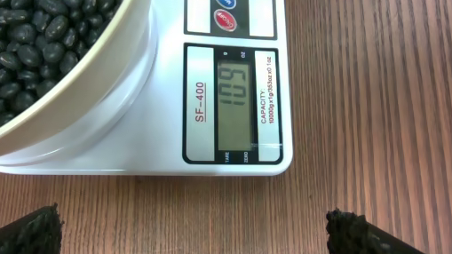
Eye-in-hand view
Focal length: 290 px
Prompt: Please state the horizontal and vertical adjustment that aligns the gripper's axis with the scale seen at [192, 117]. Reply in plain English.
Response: It needs 0.2 inches left and 0.2 inches up.

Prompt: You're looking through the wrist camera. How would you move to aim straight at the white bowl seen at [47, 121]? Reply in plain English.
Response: The move is 1.7 inches left and 1.4 inches up.

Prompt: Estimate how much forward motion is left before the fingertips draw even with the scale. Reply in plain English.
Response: It's 2.8 inches.

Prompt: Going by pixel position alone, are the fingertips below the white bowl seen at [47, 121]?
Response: Yes.

